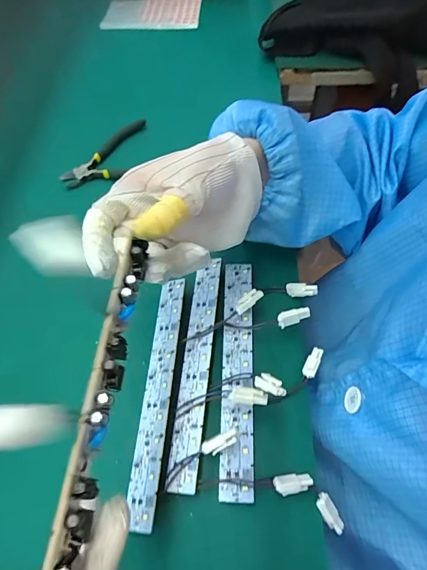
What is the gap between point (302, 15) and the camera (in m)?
0.494

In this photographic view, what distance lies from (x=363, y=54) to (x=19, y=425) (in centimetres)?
57.5

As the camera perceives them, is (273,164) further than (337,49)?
No

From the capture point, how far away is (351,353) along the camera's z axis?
0.343 metres

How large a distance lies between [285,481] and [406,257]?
19.9 centimetres

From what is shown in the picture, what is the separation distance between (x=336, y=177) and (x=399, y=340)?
0.139m

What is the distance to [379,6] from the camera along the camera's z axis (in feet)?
1.542

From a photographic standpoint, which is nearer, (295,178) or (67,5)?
(295,178)

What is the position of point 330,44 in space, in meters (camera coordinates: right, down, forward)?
(0.155, -0.318, 0.497)

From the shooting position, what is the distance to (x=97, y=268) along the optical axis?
229mm

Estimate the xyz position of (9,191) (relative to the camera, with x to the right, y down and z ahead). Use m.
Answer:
(-0.220, -0.101, 0.404)

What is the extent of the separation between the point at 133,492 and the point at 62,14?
77.8 centimetres

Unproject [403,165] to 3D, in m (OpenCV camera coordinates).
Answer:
(0.176, -0.110, 0.346)

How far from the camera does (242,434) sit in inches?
11.01

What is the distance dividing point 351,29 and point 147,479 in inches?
22.10

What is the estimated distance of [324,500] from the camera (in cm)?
26.6

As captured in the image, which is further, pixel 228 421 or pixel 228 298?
pixel 228 298

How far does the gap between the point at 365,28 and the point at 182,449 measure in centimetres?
53.6

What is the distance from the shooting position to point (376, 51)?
49.0cm

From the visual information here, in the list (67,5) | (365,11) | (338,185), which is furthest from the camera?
(67,5)

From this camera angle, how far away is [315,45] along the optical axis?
1.654 ft

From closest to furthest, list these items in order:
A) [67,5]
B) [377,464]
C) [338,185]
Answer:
[377,464], [338,185], [67,5]

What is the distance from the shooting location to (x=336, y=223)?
320 mm
